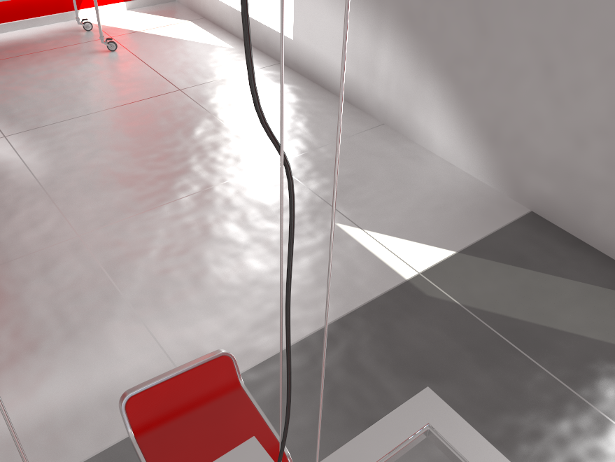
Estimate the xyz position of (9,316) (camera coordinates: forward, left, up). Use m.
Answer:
(3.37, 1.59, -0.45)

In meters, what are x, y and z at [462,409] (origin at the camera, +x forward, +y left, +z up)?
(2.96, -0.74, -0.85)

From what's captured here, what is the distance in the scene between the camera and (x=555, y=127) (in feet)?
12.7

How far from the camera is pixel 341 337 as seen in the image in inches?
130

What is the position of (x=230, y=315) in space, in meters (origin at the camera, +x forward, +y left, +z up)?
(3.41, 0.42, -0.46)

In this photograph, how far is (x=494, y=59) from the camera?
405 cm

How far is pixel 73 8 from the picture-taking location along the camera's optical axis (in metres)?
6.80

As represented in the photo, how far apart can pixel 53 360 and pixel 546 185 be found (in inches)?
124

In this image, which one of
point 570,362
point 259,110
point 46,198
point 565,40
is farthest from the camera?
point 46,198

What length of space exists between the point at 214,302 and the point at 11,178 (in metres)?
1.96

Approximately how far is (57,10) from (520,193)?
208 inches

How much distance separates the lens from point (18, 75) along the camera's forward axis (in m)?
5.70

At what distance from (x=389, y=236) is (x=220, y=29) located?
3869mm

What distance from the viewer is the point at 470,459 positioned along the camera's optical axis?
1649 mm

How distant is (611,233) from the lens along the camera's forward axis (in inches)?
150

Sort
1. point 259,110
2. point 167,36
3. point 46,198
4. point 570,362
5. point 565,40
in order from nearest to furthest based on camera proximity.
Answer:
point 259,110, point 570,362, point 565,40, point 46,198, point 167,36

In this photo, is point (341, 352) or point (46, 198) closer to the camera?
point (341, 352)

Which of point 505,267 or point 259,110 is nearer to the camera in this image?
point 259,110

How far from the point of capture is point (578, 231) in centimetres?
401

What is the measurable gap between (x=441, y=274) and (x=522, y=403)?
95 centimetres

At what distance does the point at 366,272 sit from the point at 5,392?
1.99 metres

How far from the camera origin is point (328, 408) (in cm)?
295
